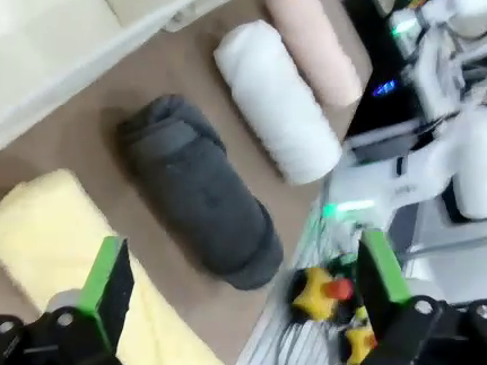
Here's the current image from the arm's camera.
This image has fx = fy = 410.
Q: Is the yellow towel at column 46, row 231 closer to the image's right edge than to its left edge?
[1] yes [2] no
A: 2
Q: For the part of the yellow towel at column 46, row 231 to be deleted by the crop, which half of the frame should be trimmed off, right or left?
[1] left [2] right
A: 1
